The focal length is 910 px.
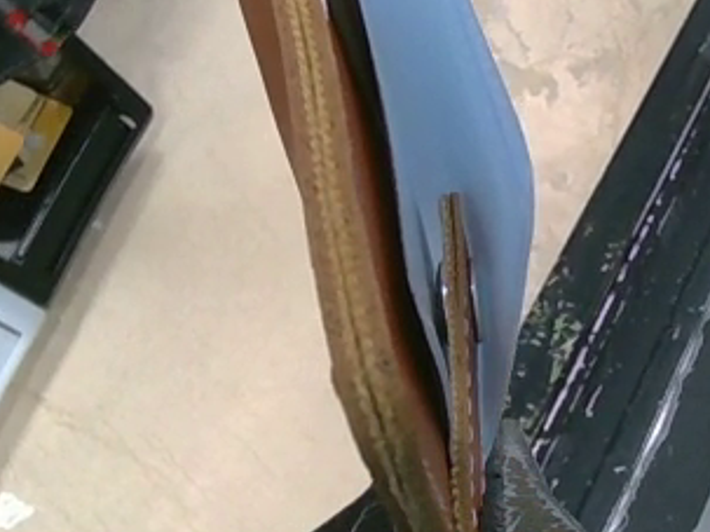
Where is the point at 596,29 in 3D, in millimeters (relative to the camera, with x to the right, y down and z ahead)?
(165, -163, 609)

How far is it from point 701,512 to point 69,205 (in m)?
0.39

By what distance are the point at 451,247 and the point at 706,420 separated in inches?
19.30

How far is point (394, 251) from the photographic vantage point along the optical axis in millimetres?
85

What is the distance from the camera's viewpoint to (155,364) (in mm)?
505

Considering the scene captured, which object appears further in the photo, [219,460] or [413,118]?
[219,460]

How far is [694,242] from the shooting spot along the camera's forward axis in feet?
1.87

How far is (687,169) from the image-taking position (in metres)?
0.59

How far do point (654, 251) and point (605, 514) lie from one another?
0.17m

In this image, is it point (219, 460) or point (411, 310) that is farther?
point (219, 460)

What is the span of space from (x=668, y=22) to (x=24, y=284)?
17.54 inches

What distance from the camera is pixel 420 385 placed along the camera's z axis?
0.274ft

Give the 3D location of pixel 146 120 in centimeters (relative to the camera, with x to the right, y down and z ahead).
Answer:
(-10.8, -7.7, 51.2)

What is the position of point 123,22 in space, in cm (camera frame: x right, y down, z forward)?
(-13.0, -14.0, 55.8)

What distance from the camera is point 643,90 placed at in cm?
60.2

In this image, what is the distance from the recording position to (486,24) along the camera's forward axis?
596mm

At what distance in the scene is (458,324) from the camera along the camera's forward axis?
0.304ft

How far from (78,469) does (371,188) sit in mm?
437

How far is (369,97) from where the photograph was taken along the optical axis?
0.291ft

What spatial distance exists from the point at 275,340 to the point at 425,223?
0.43 m
